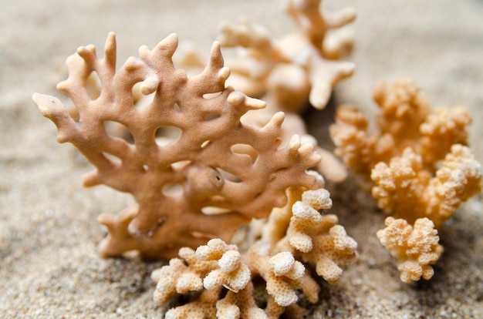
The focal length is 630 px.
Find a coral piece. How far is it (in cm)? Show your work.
Position in the image: (179, 162)
Opposite edges: (59, 84), (283, 204)
Size in the image = sqrt((283 - 59)^2 + (204 - 84)^2) = 254 px
Physical size: about 7.0 cm
Depth = focal length * physical size / size in the image = 630 * 7.0 / 254 = 17.4 cm
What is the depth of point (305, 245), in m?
0.169
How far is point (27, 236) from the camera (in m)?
0.202
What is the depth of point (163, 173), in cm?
17.9
